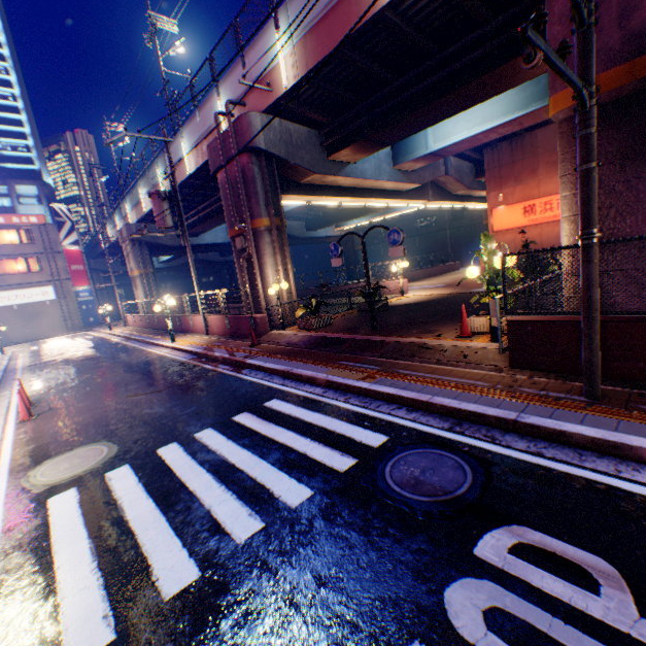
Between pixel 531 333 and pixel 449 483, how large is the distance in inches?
142

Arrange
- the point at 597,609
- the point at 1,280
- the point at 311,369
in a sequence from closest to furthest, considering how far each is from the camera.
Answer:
the point at 597,609
the point at 311,369
the point at 1,280

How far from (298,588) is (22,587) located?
9.49ft

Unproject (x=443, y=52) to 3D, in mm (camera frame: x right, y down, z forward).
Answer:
(4163, -9373, 11461)

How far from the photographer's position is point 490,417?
492 cm

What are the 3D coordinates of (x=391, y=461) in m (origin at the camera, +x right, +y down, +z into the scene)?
(0.93, 1.89, 4.50)

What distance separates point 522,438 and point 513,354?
2.28 metres

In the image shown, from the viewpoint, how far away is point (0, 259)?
3305cm

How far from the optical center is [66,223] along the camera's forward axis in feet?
123

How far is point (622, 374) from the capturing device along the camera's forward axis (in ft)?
17.2

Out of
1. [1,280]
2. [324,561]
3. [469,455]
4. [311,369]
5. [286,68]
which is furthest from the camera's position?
[1,280]

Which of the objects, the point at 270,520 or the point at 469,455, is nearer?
the point at 270,520

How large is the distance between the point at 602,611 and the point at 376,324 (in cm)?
1035

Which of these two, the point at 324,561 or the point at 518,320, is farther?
the point at 518,320

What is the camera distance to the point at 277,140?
14394mm

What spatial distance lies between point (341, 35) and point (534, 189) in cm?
1702

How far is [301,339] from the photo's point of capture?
1189cm

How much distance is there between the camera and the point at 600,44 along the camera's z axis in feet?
18.9

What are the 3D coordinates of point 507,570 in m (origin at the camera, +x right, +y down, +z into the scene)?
(1.54, 2.07, 2.76)

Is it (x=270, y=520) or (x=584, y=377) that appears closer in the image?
(x=270, y=520)

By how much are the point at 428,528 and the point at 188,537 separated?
2610 mm

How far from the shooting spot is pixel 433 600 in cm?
260

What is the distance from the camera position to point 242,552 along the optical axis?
334 centimetres
